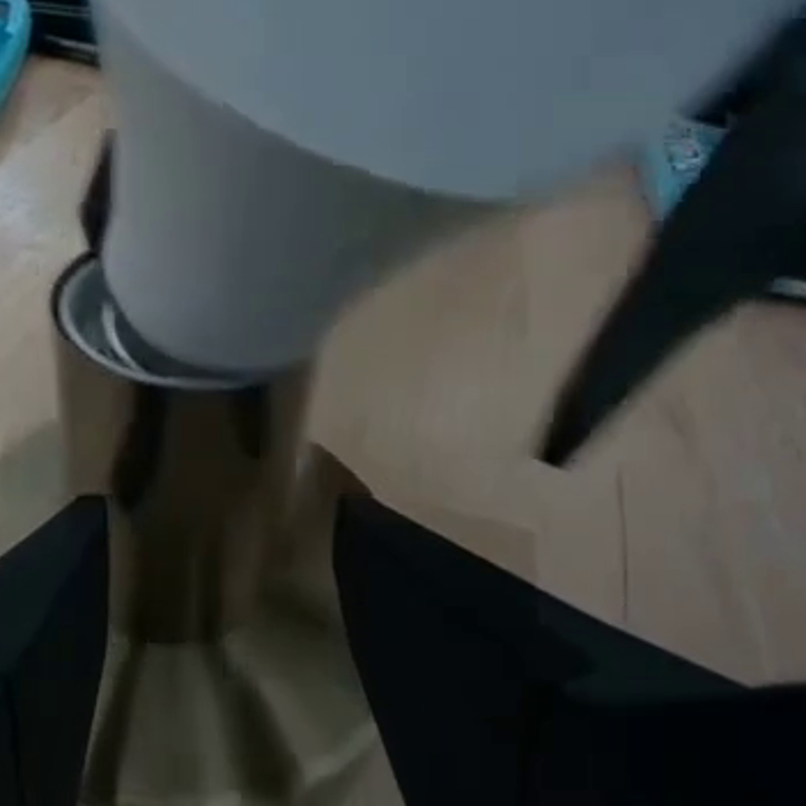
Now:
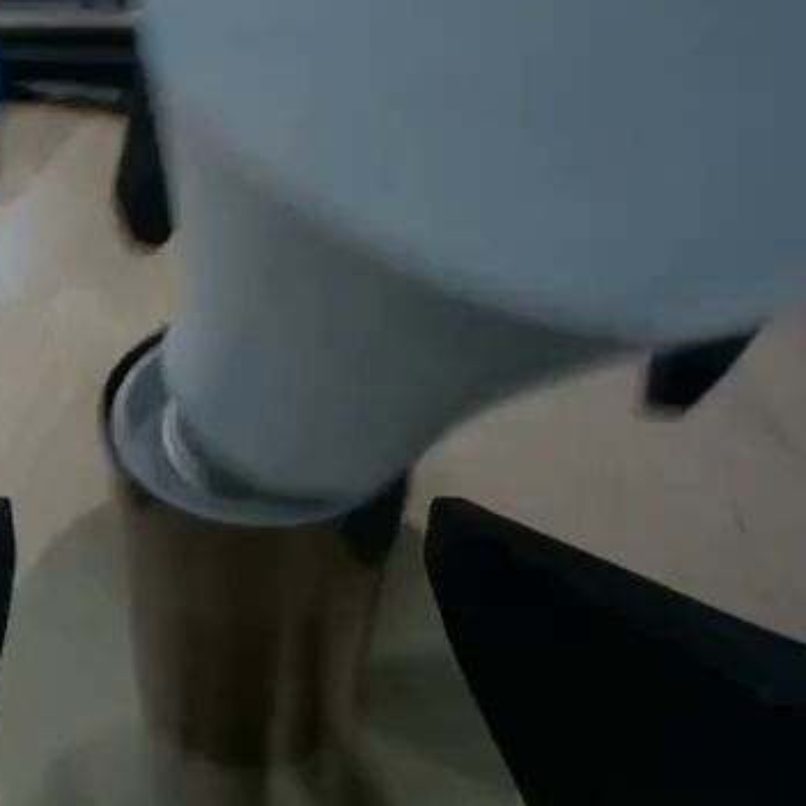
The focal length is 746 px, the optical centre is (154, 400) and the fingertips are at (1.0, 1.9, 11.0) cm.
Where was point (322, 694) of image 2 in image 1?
[221, 574]
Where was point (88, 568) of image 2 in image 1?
[27, 472]
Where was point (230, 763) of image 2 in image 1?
[142, 637]
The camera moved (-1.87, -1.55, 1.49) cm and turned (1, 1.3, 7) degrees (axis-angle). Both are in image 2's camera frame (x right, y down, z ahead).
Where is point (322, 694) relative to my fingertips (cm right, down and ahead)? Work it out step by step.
Match in image 1: (221, 574)
Lens distortion: small
Without the rotation = (221, 574) rotated by (-1, -1.3, -7) degrees = (226, 579)
Disparity in y = 579 - 694 = -115 px
Pixels from centre = 579 - 400 = 179 px
Depth = (focal length * move down - pixels from centre * move ahead) / disparity = (746 * (-1.55) - 179 * 1.49) / (-115) = (-1156.3 - 266.71) / (-115) = -1423.01 / (-115) = 12.4 cm
Right of the camera = (x - centre x) * depth / focal length = (322 - 154) * 12.4 / 746 = 2.8 cm
Down from the camera = (y - centre y) * depth / focal length = (694 - 400) * 12.4 / 746 = 4.9 cm
From the fingertips = (right, down, depth) - fingertips = (2.8, 4.9, 12.4) - (1.0, 1.9, 11.0) = (1.8, 3.0, 1.4) cm
Between the fingers? no
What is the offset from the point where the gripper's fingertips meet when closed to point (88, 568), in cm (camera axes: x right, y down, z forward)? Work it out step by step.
Match in image 1: (27, 472)
Lens distortion: small
Without the rotation = (27, 472) rotated by (-1, -1.3, -7) degrees = (20, 502)
Disparity in x = 20 - 88 = -68 px
Pixels from centre = 20 - 154 = -134 px
Depth = (focal length * move right - pixels from centre * move ahead) / disparity = (746 * (-1.87) - (-134) * 1.49) / (-68) = (-1395.02 - (-199.66)) / (-68) = -1195.36 / (-68) = 17.6 cm
Right of the camera = (x - centre x) * depth / focal length = (88 - 154) * 17.6 / 746 = -1.6 cm
Down from the camera = (y - centre y) * depth / focal length = (568 - 400) * 17.6 / 746 = 4.0 cm
From the fingertips = (right, down, depth) - fingertips = (-1.6, 4.0, 17.6) - (1.0, 1.9, 11.0) = (-2.6, 2.1, 6.6) cm
Between the fingers? no
